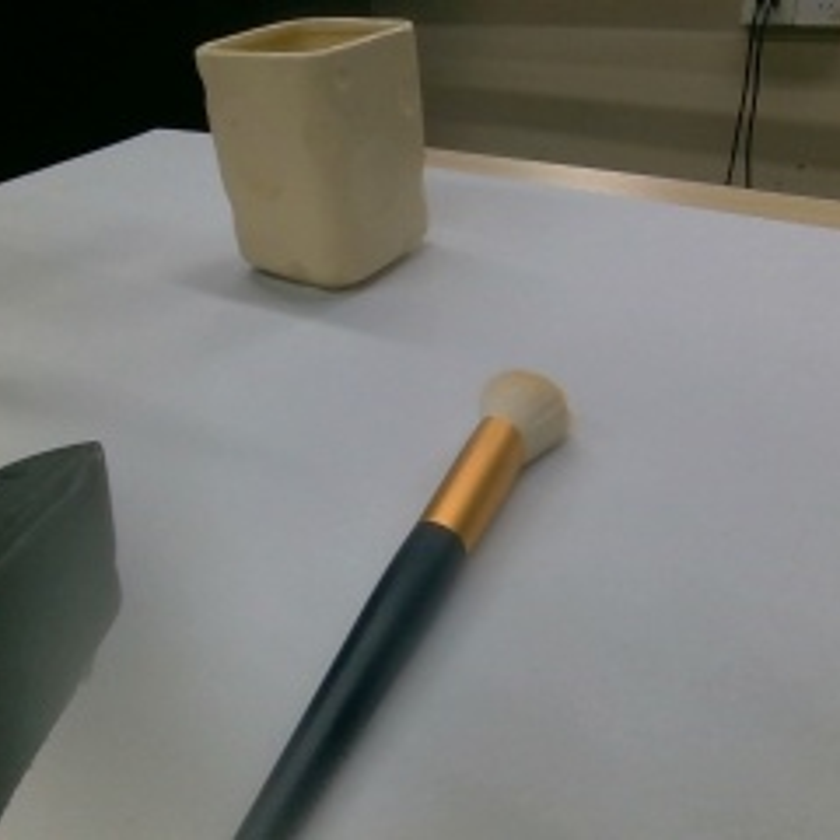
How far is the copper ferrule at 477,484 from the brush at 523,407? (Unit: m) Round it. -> That's roughly 0.03 m.
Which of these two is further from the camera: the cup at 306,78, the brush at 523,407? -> That would be the cup.
